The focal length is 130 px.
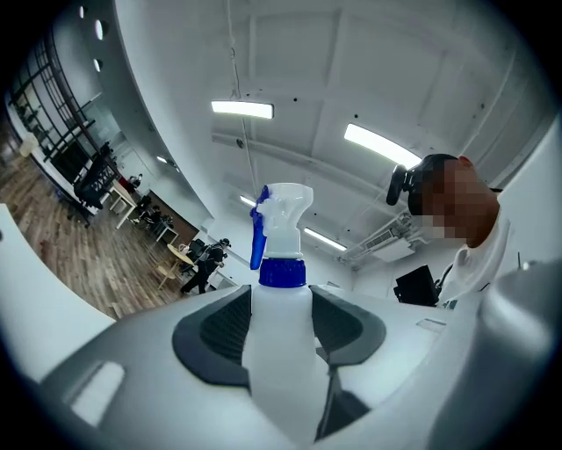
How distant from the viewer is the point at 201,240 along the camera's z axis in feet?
12.920

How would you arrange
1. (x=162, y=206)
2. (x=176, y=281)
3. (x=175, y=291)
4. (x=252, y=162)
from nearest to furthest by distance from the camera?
1. (x=175, y=291)
2. (x=176, y=281)
3. (x=252, y=162)
4. (x=162, y=206)

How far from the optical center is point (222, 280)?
12.360 feet

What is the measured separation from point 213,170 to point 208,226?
2026 mm

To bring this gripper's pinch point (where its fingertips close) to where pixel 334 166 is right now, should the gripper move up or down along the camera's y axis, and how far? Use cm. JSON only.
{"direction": "up", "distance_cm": 104.5}

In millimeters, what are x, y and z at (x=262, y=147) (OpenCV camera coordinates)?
(-405, -1707, 2773)

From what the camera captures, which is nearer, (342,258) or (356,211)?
(356,211)

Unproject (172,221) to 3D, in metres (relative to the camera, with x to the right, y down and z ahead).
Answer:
(-4.330, -0.028, 4.475)

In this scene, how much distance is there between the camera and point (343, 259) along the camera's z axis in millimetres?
3959

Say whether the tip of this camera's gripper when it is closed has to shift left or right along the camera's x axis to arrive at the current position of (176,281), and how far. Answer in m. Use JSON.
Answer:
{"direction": "left", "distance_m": 2.342}

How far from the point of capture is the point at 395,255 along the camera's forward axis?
87.64 inches

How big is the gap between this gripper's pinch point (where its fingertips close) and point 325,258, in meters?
4.541

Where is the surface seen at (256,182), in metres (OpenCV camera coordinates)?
(-0.690, -1.185, 3.840)

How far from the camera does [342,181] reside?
234.3cm

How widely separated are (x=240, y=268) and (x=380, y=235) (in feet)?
12.817

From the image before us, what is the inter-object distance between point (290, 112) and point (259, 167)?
5.469 feet

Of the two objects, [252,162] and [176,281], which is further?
[252,162]

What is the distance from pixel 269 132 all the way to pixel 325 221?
2.669 metres

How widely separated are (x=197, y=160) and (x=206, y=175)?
1.974 feet

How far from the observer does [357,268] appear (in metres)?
3.994

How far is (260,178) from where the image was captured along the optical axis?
364.4cm

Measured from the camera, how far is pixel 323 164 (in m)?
2.239

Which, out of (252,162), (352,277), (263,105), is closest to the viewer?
(263,105)

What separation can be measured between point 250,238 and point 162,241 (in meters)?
3.591

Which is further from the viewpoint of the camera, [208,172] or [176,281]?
[208,172]

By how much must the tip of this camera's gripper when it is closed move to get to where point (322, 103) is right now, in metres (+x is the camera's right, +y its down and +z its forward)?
(0.642, -1.853, 1.440)

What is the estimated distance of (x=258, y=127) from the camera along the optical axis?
2398 mm
